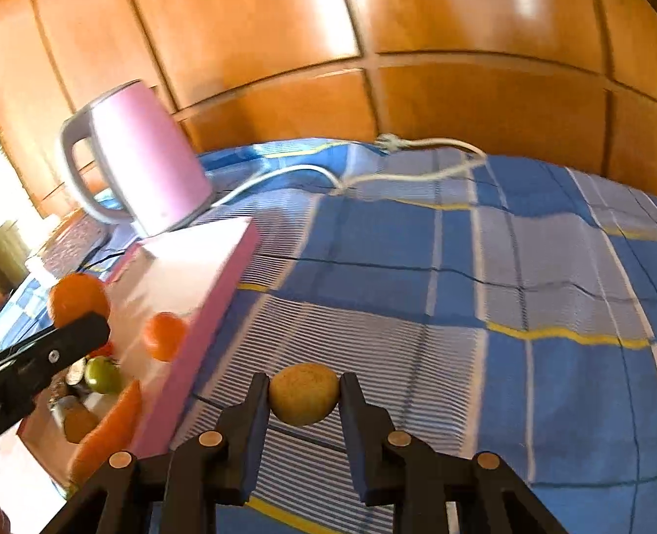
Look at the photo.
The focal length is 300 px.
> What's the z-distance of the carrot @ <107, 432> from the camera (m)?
About 0.140 metres.
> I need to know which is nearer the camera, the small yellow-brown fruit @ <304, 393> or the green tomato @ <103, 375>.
The small yellow-brown fruit.
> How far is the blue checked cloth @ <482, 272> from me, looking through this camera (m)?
About 0.232 metres.
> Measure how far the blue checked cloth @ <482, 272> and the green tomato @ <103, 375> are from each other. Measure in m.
About 0.330 metres.
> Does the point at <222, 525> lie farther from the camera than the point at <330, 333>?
Nope.
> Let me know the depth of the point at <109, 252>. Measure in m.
About 0.454 metres.
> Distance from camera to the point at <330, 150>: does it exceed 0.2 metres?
Yep.
